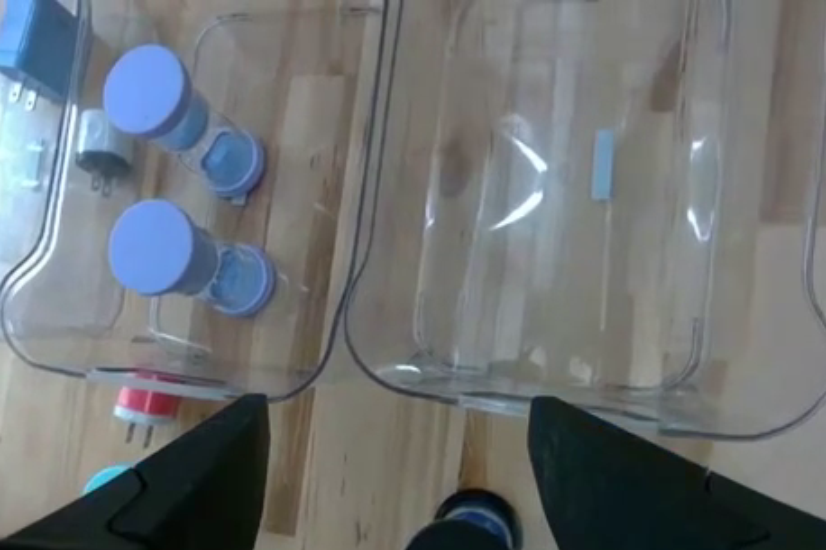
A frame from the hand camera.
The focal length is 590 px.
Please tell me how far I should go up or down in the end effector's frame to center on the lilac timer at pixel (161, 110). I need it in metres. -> up: 0.059 metres
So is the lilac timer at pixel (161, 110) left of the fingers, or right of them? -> left
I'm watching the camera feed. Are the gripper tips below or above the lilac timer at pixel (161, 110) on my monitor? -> below
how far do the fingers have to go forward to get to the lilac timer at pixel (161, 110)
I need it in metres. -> about 0.193 metres
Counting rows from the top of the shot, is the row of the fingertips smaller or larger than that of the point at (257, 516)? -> smaller
